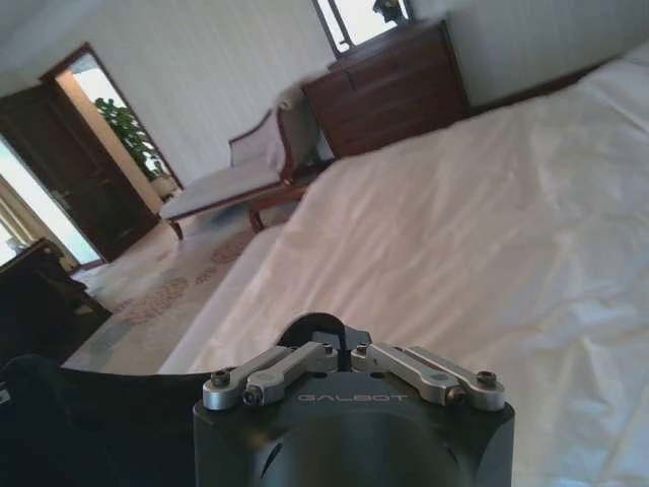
* **farther of the surface at (149, 194) and the surface at (492, 105):** The surface at (149, 194)
* **nearer the camera, the surface at (458, 119) or the surface at (132, 20):** The surface at (458, 119)
* **farther item, the surface at (132, 127) vs the surface at (369, 146):** The surface at (132, 127)
* **spatial distance the surface at (132, 127) to the surface at (149, 194):** 0.95 m
* **the surface at (367, 163) depth value:** 1.65 m
* **the surface at (367, 163) / the surface at (132, 20) distance:** 3.39 m
